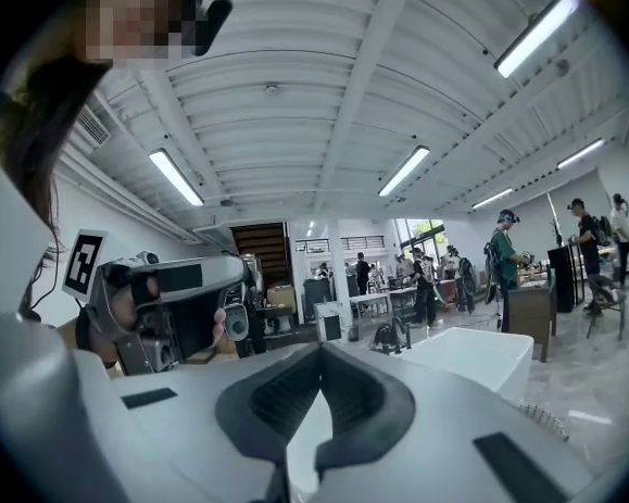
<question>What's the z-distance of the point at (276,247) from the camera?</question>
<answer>4.22 meters</answer>
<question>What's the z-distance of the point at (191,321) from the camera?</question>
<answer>0.14 meters</answer>
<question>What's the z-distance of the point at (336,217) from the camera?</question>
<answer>3.53 meters</answer>
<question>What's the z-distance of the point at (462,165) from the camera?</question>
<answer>2.12 meters</answer>
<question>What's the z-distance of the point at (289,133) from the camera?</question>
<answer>1.67 meters</answer>
